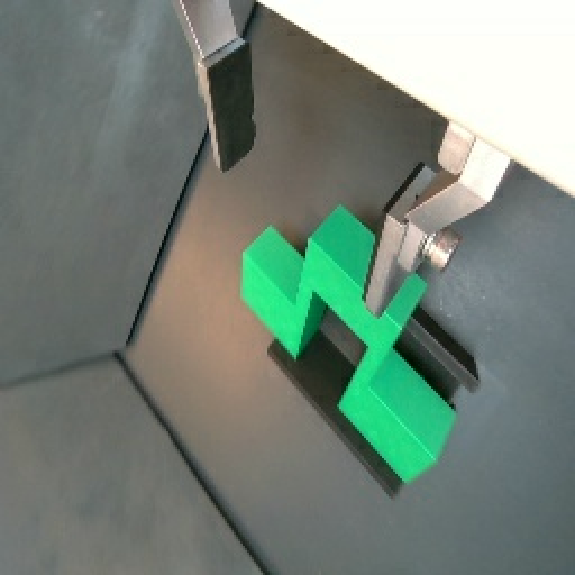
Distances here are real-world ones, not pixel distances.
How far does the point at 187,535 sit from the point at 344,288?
0.257 meters

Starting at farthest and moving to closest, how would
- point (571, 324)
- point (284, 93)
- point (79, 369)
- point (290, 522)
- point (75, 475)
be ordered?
1. point (79, 369)
2. point (75, 475)
3. point (290, 522)
4. point (284, 93)
5. point (571, 324)

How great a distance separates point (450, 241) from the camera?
0.112 metres

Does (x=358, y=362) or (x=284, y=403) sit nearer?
(x=358, y=362)

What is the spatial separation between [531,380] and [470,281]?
0.061 meters

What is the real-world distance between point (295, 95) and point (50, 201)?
233 mm

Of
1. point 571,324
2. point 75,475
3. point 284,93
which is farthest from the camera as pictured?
point 75,475

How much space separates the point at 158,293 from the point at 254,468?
167 millimetres

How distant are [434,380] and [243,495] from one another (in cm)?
19.7

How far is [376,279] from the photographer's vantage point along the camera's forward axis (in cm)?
13.2

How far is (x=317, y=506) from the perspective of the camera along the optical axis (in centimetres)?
30.4

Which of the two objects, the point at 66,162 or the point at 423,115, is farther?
the point at 66,162

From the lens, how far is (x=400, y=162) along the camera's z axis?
25.9cm

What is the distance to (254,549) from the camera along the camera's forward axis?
33.6cm

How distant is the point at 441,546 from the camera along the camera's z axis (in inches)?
10.28

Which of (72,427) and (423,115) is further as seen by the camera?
(72,427)

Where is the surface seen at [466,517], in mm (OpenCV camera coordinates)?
(135, 126, 253)

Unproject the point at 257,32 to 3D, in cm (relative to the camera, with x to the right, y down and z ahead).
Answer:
(-2.1, -16.6, 30.2)

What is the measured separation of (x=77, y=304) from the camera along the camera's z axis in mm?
359

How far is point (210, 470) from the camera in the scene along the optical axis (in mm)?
354

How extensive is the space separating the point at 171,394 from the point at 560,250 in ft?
1.132

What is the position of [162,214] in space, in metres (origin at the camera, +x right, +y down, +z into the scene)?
(-0.116, -0.054, 0.343)

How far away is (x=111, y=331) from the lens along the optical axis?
1.235 ft
